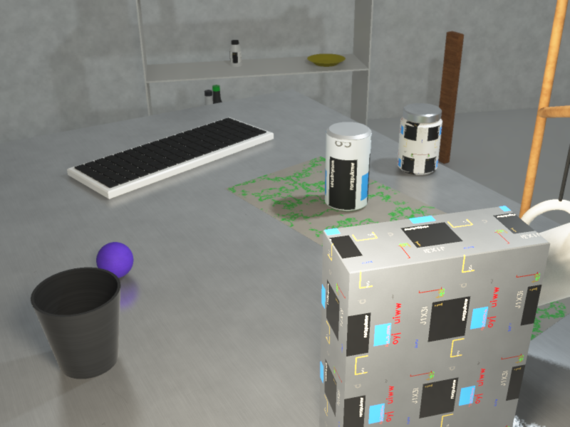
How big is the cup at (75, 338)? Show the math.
Physical size ≈ 11.3 cm
Edge pixels: (75, 268), (75, 378)
Size in pixels = 378 - 268 = 110 px
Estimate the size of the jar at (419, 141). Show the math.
Physical size ≈ 11.9 cm
Edge pixels: (416, 174), (423, 103)
Size in pixels = √((423 - 416)² + (174 - 103)²) = 71 px
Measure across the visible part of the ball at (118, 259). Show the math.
Physical size ≈ 4.4 cm
Edge pixels: (99, 250), (131, 266)
Size in pixels = √((131 - 99)² + (266 - 250)²) = 36 px
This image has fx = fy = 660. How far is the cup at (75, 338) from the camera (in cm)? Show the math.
Depth = focal length · physical size / size in pixels = 660 · 11.3 / 110 = 67.8 cm
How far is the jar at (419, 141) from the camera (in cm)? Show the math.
Depth = focal length · physical size / size in pixels = 660 · 11.9 / 71 = 110.6 cm
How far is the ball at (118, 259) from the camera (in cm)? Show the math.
Depth = focal length · physical size / size in pixels = 660 · 4.4 / 36 = 80.7 cm
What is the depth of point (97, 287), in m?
0.707
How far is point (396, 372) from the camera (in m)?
0.514
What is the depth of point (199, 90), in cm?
356.3
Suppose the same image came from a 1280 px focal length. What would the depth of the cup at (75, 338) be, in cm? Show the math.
Depth = focal length · physical size / size in pixels = 1280 · 11.3 / 110 = 131.5 cm
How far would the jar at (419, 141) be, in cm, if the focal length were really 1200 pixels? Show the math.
Depth = focal length · physical size / size in pixels = 1200 · 11.9 / 71 = 201.1 cm
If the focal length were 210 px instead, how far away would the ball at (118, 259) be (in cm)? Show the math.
Depth = focal length · physical size / size in pixels = 210 · 4.4 / 36 = 25.7 cm
